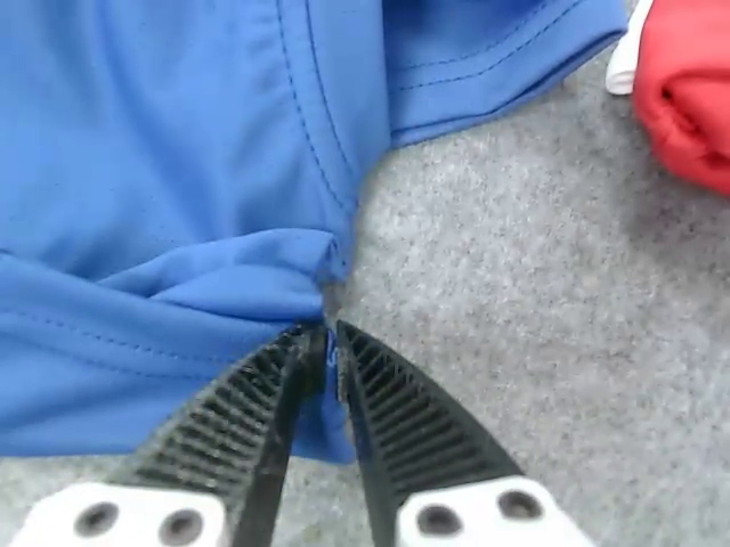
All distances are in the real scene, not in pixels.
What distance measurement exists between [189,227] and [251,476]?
6.6 centimetres

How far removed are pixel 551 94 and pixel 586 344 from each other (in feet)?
0.234

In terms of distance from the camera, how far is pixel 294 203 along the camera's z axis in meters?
0.124

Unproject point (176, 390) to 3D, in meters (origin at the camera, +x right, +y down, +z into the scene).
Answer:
(-0.043, 0.029, 0.121)

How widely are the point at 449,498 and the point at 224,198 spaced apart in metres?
0.081

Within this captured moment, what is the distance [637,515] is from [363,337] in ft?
0.312

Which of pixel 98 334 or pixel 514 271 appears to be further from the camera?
pixel 514 271

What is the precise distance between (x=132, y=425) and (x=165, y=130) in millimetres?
70

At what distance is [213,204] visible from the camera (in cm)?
12.2

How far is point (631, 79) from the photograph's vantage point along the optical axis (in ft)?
0.444

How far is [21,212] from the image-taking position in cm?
12.2

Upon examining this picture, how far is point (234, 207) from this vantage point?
0.121m

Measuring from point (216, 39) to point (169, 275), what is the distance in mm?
57

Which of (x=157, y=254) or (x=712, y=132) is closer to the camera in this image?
(x=712, y=132)

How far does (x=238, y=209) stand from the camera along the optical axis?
0.398ft

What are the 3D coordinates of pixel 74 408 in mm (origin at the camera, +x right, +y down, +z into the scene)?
(-64, 32, 118)

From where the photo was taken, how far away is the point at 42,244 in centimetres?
12.0

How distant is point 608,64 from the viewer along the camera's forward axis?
15.1cm

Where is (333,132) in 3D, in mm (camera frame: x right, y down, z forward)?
(-6, -32, 122)

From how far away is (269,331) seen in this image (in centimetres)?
12.1

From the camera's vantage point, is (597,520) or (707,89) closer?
(707,89)
